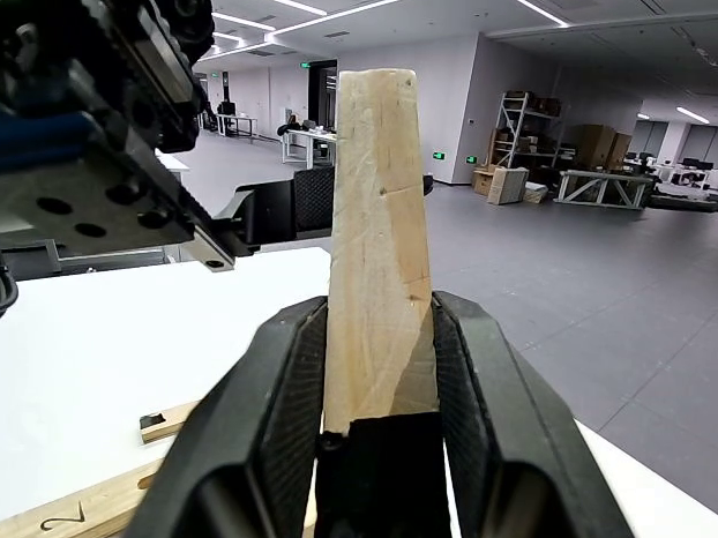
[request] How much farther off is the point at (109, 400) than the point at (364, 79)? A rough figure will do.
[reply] around 26 cm
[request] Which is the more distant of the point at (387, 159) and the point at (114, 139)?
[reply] the point at (387, 159)
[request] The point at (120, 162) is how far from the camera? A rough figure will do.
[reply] around 8 cm
